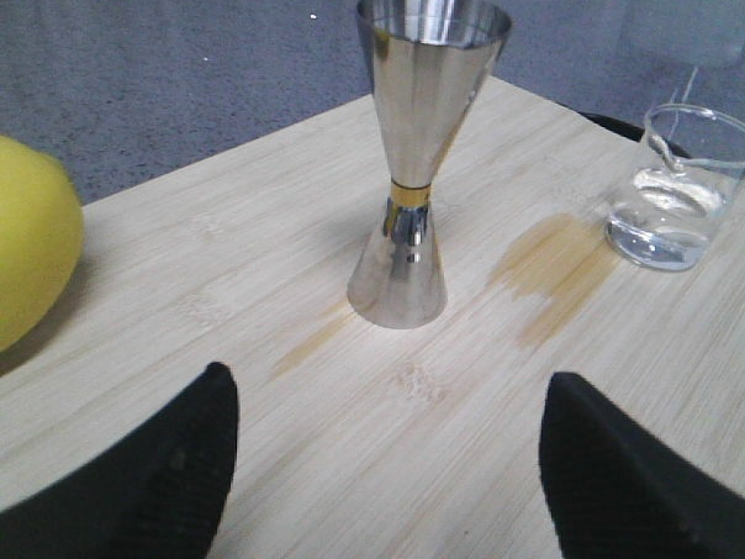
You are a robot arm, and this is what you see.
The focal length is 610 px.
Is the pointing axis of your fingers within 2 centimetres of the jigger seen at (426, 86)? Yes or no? No.
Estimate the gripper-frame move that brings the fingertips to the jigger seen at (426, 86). Right 0.4 inches / up 2.0 inches / forward 3.1 inches.
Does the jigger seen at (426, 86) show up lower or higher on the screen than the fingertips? Higher.
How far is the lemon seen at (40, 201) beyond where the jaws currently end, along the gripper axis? 3.5 inches.
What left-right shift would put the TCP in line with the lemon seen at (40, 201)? Left 4.3 inches.
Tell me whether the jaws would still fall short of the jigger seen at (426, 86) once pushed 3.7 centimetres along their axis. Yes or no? Yes.
